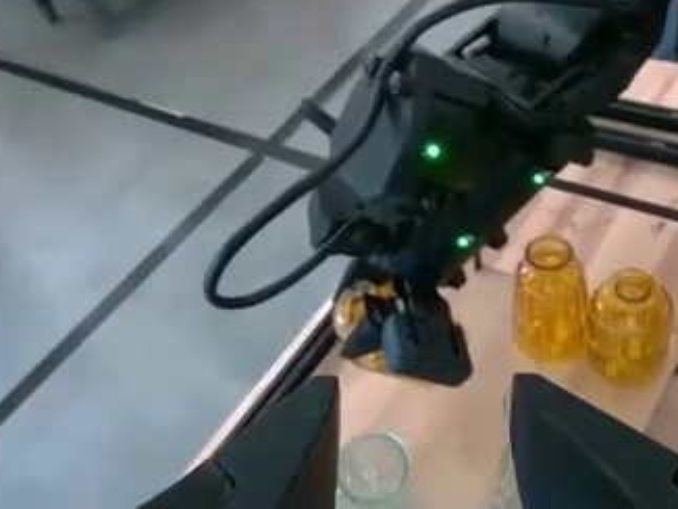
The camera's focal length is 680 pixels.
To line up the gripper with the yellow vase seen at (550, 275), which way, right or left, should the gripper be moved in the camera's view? right
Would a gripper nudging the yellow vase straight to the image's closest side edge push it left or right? right
